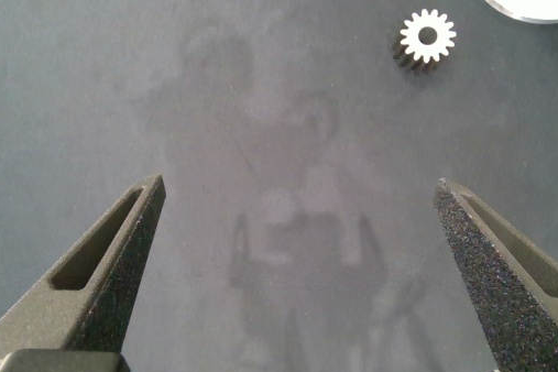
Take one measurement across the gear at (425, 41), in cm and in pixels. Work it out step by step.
Physical size ≈ 4.0 cm
Endpoints: (402, 29), (448, 53)
Size in the image = √((448 - 402)² + (53 - 29)²) = 52 px
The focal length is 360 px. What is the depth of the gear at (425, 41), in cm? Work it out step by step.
Distance = focal length · physical size / size in the image = 360 · 4.0 / 52 = 27.7 cm
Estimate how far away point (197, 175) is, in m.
0.318
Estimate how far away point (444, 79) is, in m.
0.302
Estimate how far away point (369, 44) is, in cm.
30.6
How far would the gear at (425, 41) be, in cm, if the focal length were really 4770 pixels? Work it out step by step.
Distance = focal length · physical size / size in the image = 4770 · 4.0 / 52 = 366.9 cm
